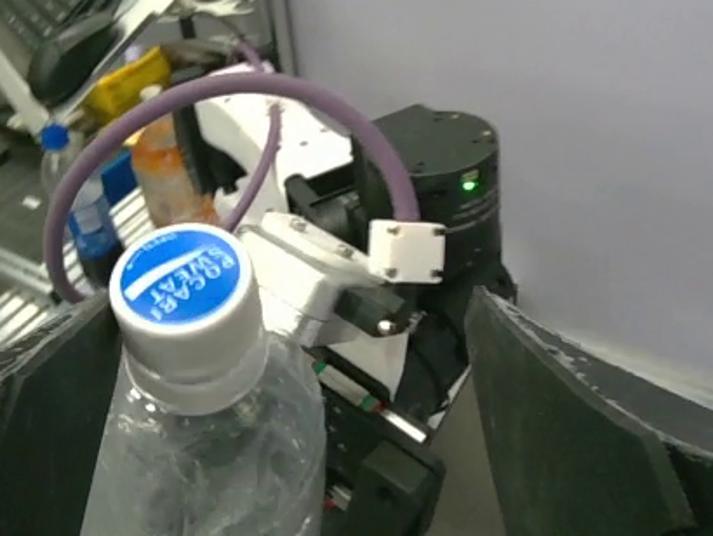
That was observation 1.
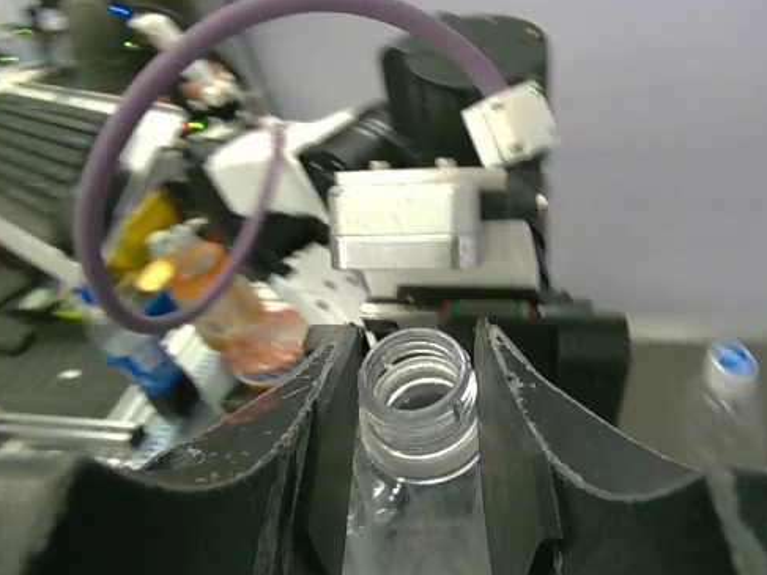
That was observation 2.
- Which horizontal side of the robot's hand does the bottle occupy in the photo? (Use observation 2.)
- Right
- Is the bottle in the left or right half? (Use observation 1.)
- Left
